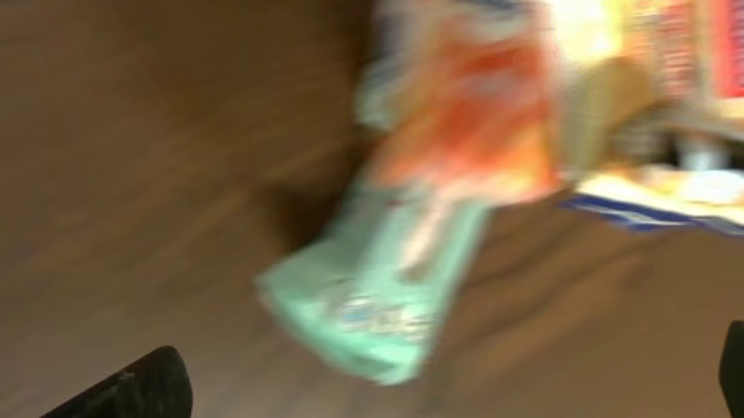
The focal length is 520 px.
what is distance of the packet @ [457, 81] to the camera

It's roughly 5.9 in from the lens.

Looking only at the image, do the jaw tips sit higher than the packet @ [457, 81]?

No.

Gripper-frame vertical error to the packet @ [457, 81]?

Jog 1.5 in up.

